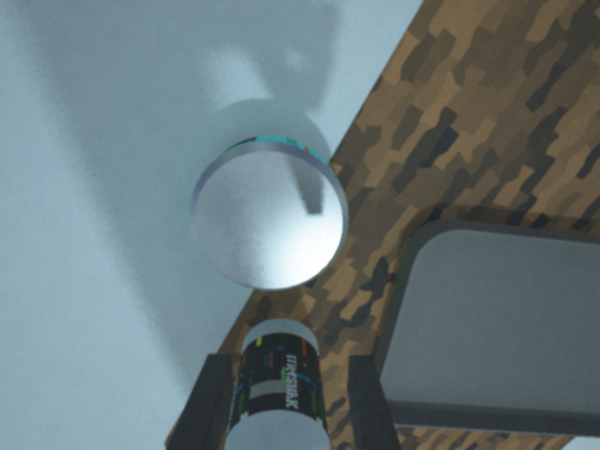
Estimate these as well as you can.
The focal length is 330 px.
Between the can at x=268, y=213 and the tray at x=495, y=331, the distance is 20 cm.
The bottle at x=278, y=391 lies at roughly 18 cm from the camera.
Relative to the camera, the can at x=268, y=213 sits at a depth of 17 cm.
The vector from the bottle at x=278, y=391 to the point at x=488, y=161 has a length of 18 cm.
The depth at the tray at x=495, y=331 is 24 cm.
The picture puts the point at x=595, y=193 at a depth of 21 cm.
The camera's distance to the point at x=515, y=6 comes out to 17 cm.
